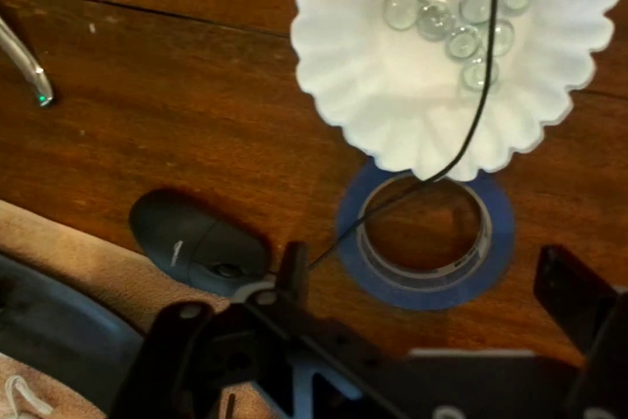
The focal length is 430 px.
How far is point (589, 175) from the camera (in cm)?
26.1
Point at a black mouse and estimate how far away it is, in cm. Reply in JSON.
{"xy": [211, 256], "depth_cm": 29.2}
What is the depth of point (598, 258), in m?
0.275
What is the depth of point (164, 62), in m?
0.280
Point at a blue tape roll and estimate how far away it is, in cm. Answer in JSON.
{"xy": [439, 288], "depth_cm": 27.4}
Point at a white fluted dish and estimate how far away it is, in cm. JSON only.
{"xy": [377, 74], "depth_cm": 24.9}
